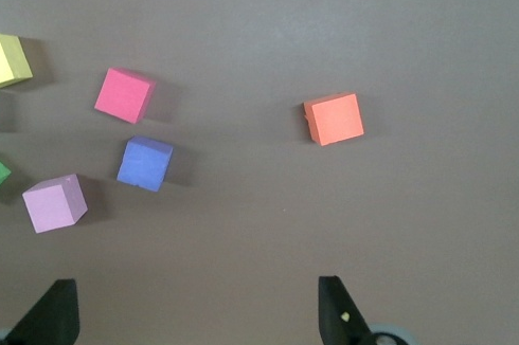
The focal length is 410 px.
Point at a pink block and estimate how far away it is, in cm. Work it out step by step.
Pixel: (125, 92)
Endpoints: (102, 86), (147, 103)
Size in the image = sqrt((147 - 102)^2 + (103 - 86)^2) = 48 px
Physical size: about 6.5 cm
Depth = focal length * physical size / size in the image = 410 * 6.5 / 48 = 55.5 cm
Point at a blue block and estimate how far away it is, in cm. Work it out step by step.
Pixel: (146, 156)
Endpoints: (138, 185), (152, 140)
Size in the image = sqrt((152 - 138)^2 + (185 - 140)^2) = 47 px
Physical size: about 6.8 cm
Depth = focal length * physical size / size in the image = 410 * 6.8 / 47 = 59.3 cm
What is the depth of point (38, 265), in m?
0.661
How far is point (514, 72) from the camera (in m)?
0.609
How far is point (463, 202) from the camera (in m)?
0.643
